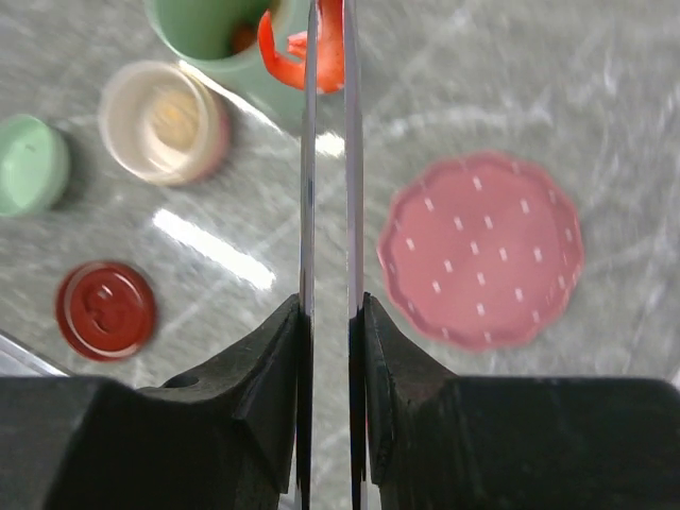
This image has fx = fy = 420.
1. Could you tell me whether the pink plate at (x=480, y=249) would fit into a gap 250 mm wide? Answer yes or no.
yes
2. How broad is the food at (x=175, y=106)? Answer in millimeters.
47 mm wide.
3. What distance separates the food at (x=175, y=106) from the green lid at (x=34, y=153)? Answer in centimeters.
It's about 20.6 cm.
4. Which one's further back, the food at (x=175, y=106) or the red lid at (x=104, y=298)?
The red lid is more distant.
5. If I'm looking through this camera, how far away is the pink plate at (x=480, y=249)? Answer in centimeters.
I'd estimate 42.2 cm.
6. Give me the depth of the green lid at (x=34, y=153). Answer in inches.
It's roughly 18.7 in from the lens.
